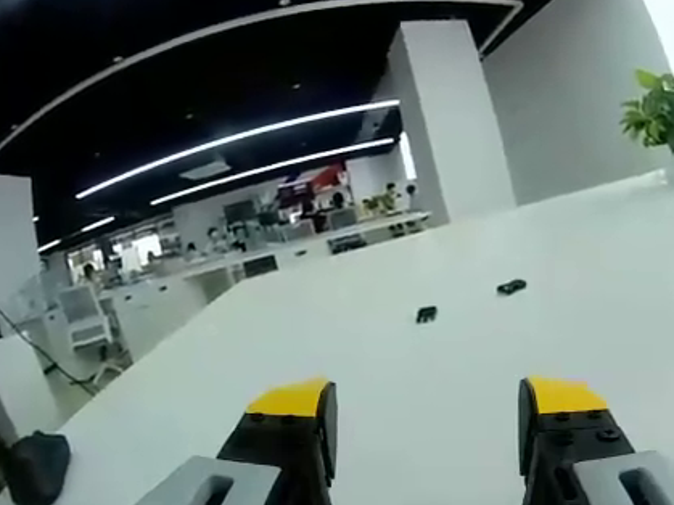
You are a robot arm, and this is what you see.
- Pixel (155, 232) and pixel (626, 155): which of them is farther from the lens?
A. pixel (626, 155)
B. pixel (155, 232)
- B.
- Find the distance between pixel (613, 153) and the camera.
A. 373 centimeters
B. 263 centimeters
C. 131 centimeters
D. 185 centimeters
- D.
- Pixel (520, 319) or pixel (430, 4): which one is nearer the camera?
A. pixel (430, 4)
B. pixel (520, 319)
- B.
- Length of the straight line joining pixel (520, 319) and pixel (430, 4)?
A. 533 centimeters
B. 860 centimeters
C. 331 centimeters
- C.
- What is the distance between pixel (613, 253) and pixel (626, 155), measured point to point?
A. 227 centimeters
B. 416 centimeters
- A.
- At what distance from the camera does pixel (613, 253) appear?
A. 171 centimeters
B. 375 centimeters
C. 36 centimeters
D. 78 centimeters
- C.
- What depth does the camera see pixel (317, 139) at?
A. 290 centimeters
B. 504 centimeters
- B.
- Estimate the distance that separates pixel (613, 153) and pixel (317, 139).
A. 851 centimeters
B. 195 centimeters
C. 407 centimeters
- C.
